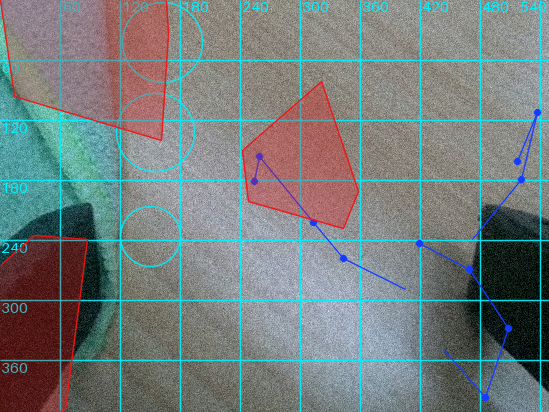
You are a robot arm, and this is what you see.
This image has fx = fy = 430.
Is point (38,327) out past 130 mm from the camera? No
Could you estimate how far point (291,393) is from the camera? 93 mm
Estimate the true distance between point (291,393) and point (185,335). 26 mm
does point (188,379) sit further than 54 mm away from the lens Yes
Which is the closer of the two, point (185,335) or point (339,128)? Point (185,335)
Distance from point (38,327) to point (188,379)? 38 mm
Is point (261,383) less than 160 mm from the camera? Yes
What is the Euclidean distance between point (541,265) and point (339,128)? 62 mm
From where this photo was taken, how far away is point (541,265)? 72 mm
